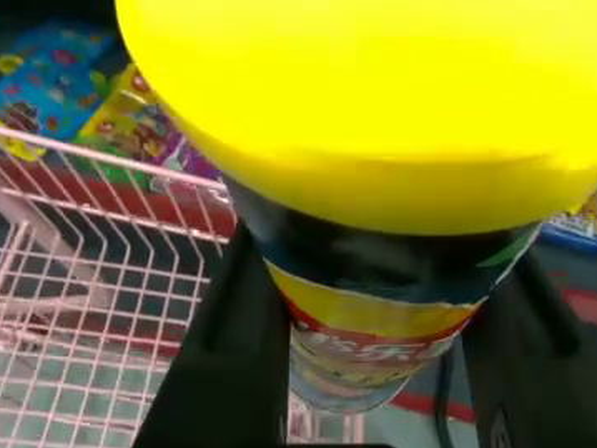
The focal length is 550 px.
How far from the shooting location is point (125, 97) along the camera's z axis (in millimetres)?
709

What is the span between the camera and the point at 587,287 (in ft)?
2.08

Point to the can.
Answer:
(378, 318)

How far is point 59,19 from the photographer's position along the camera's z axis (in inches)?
31.07

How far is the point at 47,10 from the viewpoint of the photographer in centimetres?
79.1

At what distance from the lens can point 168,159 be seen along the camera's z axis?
66.4 cm

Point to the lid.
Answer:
(404, 54)

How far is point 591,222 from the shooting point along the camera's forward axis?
644 mm

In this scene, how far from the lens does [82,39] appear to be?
0.76 metres
